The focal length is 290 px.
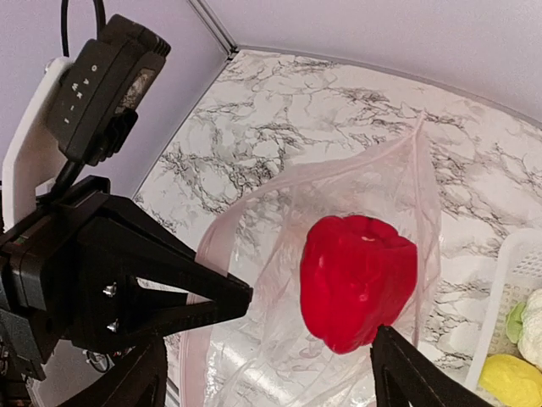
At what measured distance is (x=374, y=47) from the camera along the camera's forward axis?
0.489 meters

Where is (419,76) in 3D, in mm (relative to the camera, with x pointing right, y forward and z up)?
(299, 472, 237)

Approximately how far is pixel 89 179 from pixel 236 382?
39.9 centimetres

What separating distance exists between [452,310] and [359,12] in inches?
19.80

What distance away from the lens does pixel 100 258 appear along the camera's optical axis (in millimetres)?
98

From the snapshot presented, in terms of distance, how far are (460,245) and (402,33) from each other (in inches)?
14.28

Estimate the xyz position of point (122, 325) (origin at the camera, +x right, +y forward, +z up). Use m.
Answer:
(-0.067, 0.118, -0.058)

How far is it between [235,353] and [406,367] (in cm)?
41.2

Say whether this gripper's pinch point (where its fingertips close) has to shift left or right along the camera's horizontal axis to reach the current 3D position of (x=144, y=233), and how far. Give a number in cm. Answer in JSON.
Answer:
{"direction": "left", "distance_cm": 5.4}

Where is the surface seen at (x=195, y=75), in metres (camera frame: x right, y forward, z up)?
(-0.185, 0.725, 0.336)

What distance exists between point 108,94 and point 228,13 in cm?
70.8

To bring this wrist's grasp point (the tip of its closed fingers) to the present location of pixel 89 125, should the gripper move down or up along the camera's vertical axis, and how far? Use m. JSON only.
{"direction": "up", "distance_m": 0.077}

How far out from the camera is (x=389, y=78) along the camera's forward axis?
0.489 metres

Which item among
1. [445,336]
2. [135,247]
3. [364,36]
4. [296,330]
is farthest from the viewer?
[364,36]

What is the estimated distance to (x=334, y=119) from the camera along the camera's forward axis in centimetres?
50.6

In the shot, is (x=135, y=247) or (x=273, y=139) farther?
(x=273, y=139)

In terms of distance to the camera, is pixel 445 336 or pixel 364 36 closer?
pixel 445 336

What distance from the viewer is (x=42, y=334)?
85 millimetres

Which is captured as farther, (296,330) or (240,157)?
(240,157)

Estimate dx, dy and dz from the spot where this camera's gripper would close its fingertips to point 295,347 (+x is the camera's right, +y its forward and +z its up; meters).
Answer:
(0.044, 0.295, -0.161)

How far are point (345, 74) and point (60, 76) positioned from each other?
0.556m

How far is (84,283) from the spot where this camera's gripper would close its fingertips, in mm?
75

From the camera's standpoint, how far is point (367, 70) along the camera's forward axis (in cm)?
51.7

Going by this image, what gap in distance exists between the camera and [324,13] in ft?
1.580

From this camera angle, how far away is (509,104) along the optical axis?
0.367 meters

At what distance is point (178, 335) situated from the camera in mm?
475

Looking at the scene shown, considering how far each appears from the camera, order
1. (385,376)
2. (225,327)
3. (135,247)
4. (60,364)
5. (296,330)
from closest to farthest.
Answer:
(385,376) < (135,247) < (296,330) < (225,327) < (60,364)
